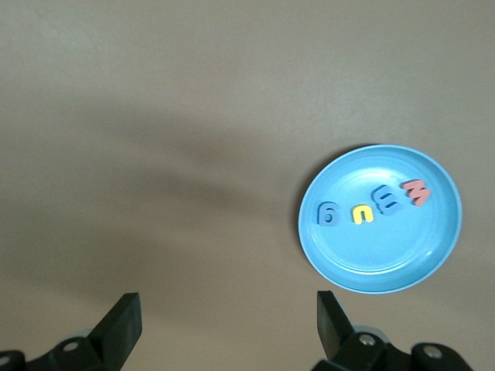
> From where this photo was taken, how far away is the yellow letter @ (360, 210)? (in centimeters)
38.0
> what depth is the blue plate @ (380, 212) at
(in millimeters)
384
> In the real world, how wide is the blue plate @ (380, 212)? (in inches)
7.6
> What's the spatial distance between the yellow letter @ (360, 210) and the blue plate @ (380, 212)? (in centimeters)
2.9
